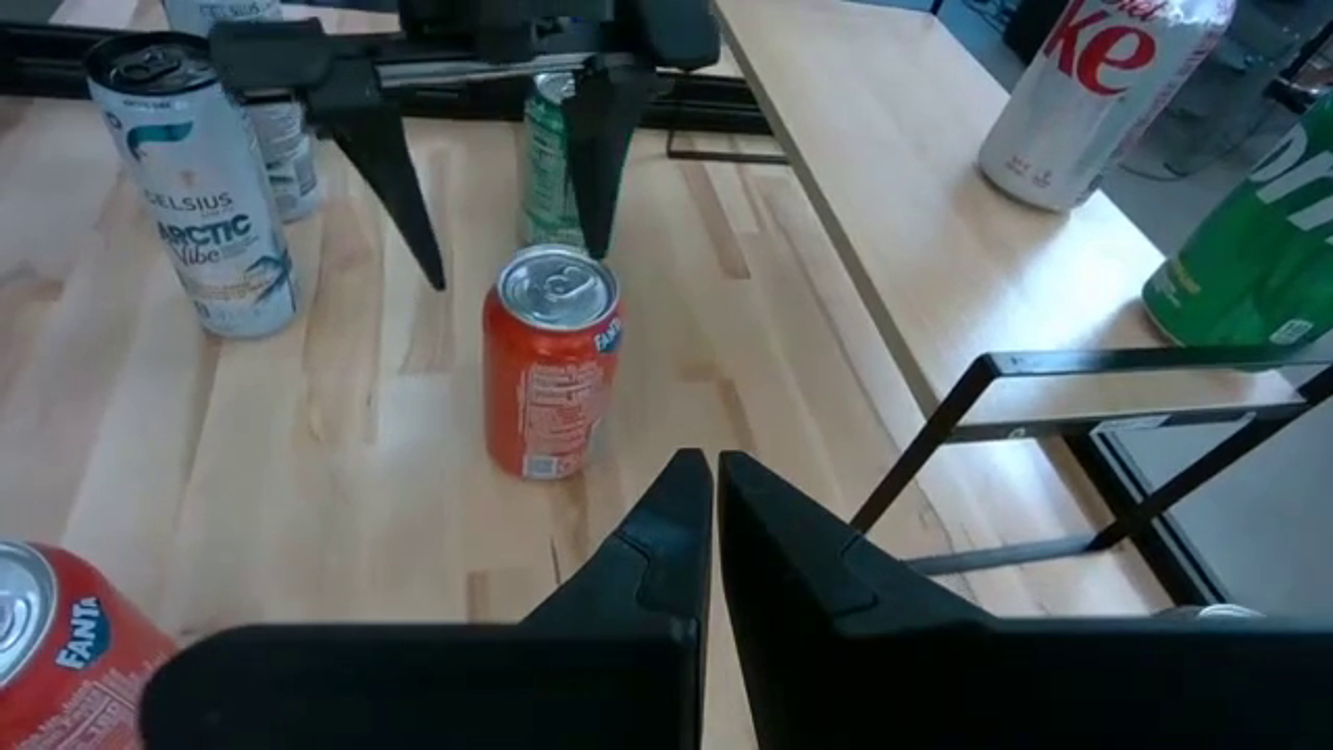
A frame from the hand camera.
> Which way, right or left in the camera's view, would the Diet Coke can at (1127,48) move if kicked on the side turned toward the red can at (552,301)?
right
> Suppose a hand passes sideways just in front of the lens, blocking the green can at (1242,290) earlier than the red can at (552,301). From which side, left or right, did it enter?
right
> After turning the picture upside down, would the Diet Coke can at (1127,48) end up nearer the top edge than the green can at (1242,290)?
no
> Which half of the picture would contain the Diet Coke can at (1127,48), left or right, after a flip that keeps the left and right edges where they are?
right
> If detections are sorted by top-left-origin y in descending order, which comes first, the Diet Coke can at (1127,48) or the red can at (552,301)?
the red can
